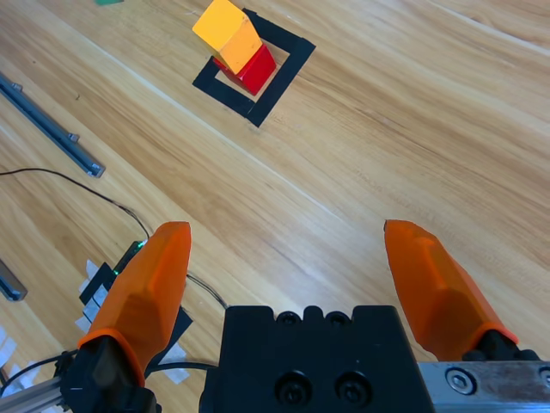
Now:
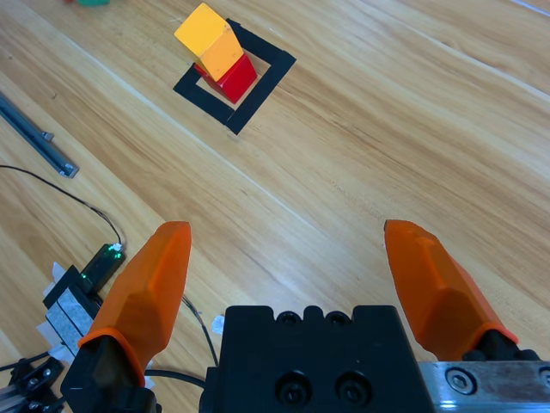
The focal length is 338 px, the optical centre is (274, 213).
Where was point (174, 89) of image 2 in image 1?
[194, 83]
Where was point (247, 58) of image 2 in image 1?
[265, 49]
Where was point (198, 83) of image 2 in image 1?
[217, 77]
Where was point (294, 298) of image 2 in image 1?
[323, 289]
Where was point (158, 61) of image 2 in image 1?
[176, 56]
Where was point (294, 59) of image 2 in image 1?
[313, 46]
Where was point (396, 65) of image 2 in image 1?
[421, 46]
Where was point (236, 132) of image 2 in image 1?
[258, 125]
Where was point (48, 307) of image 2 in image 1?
[85, 303]
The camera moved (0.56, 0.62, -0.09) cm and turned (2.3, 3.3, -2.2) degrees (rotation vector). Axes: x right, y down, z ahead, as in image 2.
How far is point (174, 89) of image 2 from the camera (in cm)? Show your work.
In image 1: (194, 83)
Lens distortion: small
Corrected for the turn = (194, 83) rotated by (-2.3, -3.3, 2.2) degrees = (179, 93)
Parallax in x = 179 - 174 = 5 px, too small to triangulate
Depth ≈ 38.5 cm
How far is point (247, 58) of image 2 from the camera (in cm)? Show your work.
In image 1: (265, 49)
Lens distortion: small
Corrected for the turn = (265, 49) rotated by (-2.3, -3.3, 2.2) degrees = (252, 64)
Parallax in y = 64 - 58 = 6 px, too small to triangulate
Depth ≈ 32.9 cm
